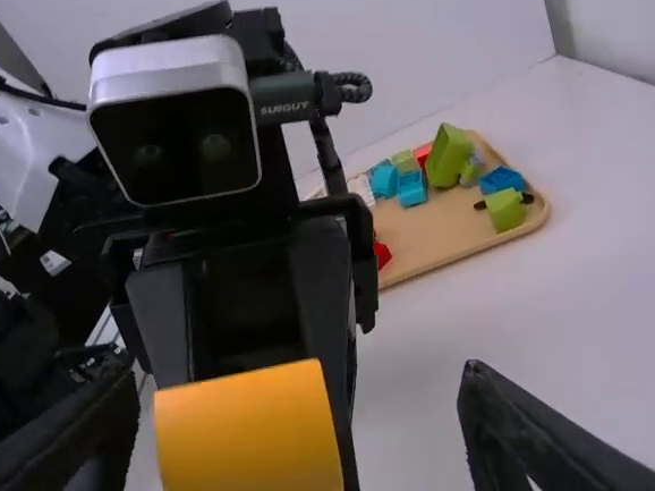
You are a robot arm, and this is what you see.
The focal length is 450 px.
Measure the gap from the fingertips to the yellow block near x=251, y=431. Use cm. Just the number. 1.6
